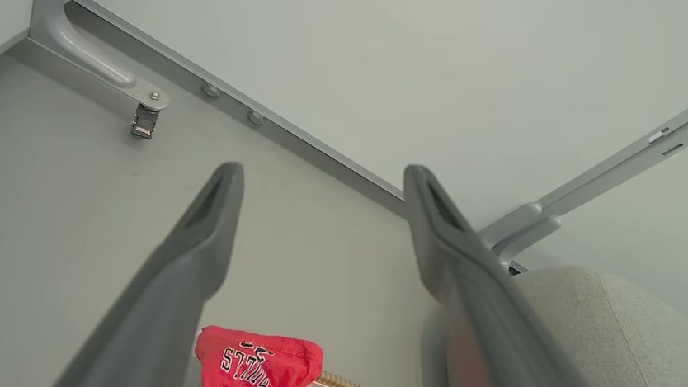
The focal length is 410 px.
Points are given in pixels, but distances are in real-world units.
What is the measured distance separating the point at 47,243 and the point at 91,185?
9.6cm

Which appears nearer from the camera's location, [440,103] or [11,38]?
[11,38]

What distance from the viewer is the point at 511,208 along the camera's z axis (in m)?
0.844

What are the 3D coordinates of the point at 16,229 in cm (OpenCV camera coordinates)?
(-37.3, 4.3, 43.0)

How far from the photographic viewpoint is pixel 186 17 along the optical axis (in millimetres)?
577

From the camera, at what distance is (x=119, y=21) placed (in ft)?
1.925

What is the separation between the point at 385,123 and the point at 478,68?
17.4 cm

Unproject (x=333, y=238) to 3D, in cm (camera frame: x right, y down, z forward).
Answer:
(-1.9, 8.0, 73.7)

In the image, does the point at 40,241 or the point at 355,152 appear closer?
the point at 40,241

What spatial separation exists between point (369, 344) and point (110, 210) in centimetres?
43.3

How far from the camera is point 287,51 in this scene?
0.614 m

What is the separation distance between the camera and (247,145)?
0.726 meters

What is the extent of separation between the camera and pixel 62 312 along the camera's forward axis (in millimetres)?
424

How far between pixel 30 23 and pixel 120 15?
14.6 cm

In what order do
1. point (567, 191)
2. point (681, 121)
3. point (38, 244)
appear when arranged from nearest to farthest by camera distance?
1. point (38, 244)
2. point (681, 121)
3. point (567, 191)

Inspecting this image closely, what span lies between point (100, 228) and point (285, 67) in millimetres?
361

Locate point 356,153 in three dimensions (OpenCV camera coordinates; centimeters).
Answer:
(2.4, -7.6, 76.7)

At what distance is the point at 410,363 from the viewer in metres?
0.696

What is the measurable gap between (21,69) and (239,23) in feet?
1.051

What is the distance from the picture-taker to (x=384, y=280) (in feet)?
2.497

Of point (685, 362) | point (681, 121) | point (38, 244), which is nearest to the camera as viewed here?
point (38, 244)

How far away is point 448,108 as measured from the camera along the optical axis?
678mm

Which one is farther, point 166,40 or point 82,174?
point 166,40
